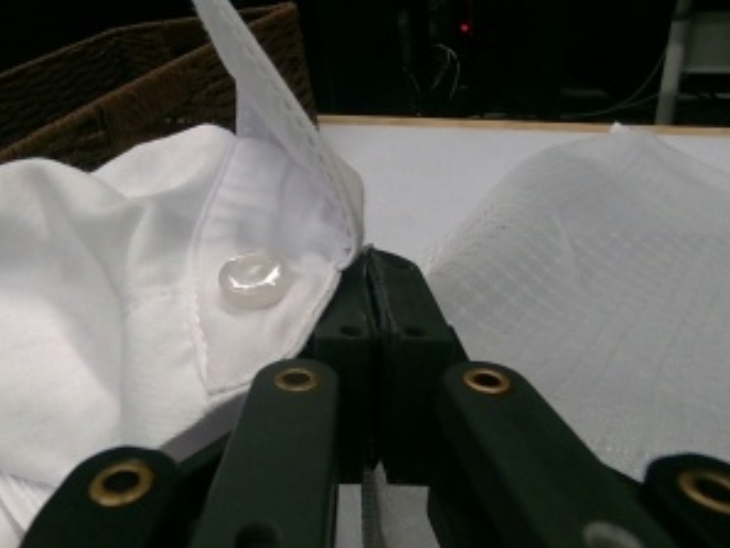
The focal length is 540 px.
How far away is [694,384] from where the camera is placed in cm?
22.6

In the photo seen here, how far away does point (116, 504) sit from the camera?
51 mm

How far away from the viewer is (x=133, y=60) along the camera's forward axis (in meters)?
0.587

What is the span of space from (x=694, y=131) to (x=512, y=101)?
58.96 inches

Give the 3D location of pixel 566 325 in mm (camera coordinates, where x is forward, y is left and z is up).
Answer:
(257, -92, -24)

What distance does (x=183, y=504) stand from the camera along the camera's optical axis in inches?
2.25

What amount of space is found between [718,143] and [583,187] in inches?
4.56

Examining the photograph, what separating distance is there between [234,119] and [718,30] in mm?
1397

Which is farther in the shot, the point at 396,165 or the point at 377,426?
the point at 396,165

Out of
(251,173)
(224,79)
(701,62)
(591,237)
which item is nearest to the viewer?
(251,173)

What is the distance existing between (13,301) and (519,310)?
0.702 ft

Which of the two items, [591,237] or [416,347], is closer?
[416,347]

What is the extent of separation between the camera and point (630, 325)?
254 millimetres

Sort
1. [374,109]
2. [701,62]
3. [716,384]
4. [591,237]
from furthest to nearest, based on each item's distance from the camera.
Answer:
[374,109] → [701,62] → [591,237] → [716,384]

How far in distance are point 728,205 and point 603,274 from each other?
0.297ft

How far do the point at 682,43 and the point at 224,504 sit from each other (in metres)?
1.657

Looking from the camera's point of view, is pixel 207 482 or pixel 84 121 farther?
pixel 84 121

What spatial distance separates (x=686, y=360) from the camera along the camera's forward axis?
23.6 cm

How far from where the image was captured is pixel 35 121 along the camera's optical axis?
0.524m

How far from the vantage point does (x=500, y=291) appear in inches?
10.91

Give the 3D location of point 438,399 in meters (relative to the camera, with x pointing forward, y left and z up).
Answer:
(0.074, -0.010, -0.017)

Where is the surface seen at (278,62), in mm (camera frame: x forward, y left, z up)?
(460, 76, 184)

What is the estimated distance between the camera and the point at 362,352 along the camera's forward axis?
8.1cm
